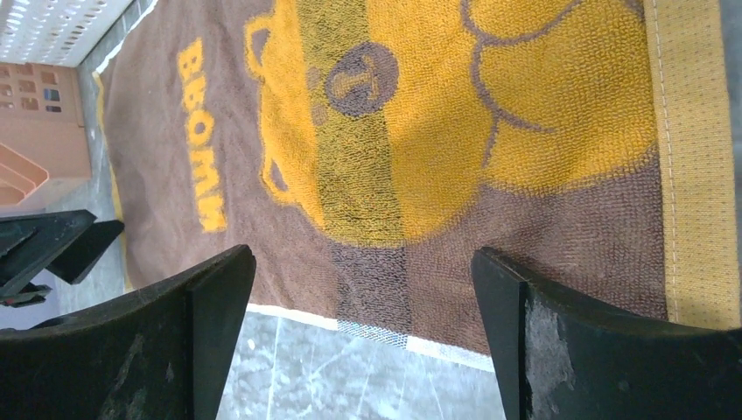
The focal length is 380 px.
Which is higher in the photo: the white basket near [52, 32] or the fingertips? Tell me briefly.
The white basket near [52, 32] is higher in the photo.

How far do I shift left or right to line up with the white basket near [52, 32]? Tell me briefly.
Close to 31.5 cm to the left.

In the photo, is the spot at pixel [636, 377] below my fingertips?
Yes.

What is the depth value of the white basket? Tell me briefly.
Roughly 36.9 cm.

